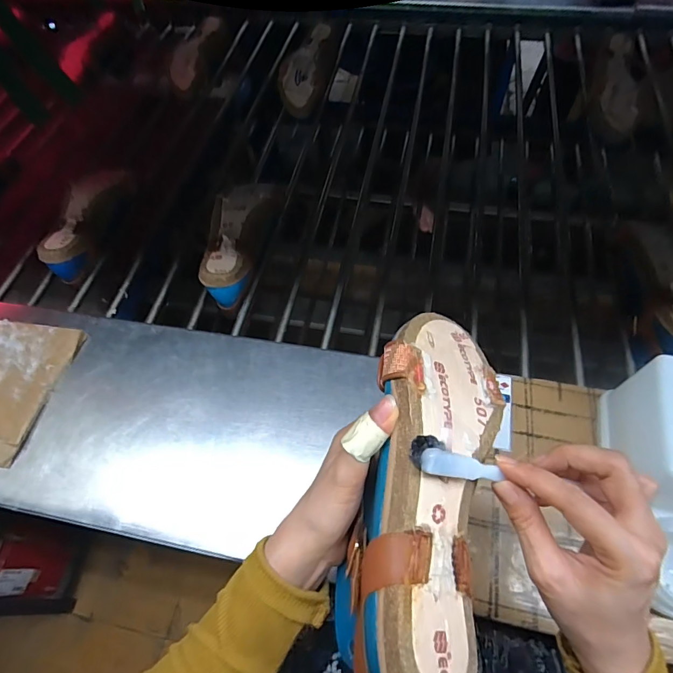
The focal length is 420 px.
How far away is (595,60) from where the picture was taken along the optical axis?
821 millimetres

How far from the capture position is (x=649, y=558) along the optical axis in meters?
0.213

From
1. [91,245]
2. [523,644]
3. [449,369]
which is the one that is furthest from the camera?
[91,245]

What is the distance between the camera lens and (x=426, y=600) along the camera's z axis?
8.67 inches

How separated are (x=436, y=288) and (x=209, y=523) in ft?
2.352

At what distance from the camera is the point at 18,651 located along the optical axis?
40.34 inches

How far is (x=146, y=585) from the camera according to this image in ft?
3.607

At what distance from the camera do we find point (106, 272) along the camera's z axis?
660mm

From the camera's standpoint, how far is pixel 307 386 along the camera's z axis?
18.98 inches

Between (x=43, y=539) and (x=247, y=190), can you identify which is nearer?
(x=247, y=190)

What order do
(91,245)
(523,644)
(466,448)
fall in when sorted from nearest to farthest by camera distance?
(466,448)
(523,644)
(91,245)

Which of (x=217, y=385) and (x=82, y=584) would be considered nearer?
(x=217, y=385)

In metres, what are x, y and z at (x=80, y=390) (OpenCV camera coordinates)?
(-0.303, 0.064, 0.497)

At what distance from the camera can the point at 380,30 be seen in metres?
1.026

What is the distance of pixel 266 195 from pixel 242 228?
0.079m

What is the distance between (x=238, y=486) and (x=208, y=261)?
0.300m

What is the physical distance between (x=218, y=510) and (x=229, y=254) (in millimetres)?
332

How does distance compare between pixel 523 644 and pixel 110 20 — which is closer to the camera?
pixel 523 644

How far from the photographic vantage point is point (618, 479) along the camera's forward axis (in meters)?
0.232

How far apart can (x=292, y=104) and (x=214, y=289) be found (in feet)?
1.574

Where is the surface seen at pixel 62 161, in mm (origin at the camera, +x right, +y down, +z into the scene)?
(-583, -372, 895)

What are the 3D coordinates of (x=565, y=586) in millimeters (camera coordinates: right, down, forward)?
(126, 137, 231)

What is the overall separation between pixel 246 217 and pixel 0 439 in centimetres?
40.6
